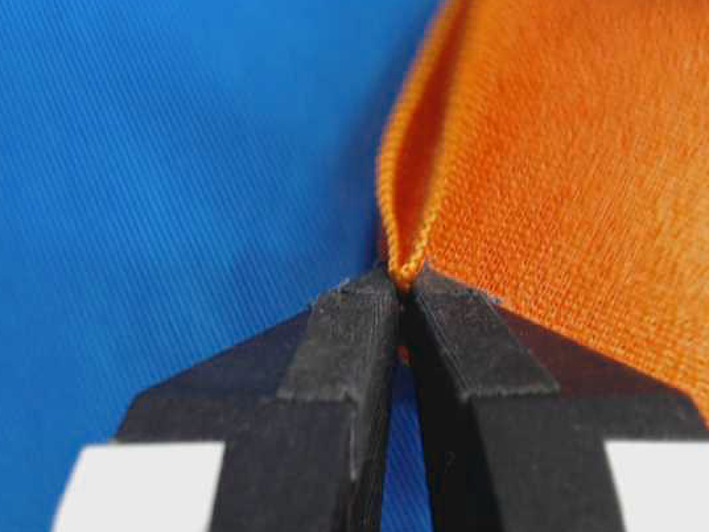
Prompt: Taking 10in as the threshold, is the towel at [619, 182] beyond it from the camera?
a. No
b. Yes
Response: a. No

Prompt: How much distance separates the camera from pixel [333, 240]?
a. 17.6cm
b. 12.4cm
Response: a. 17.6cm

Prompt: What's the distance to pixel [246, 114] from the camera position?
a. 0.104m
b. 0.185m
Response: b. 0.185m

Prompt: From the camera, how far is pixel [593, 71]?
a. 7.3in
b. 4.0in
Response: a. 7.3in

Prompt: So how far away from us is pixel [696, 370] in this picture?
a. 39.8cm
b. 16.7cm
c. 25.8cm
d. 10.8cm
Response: b. 16.7cm

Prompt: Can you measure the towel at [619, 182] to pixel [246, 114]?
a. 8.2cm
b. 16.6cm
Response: a. 8.2cm

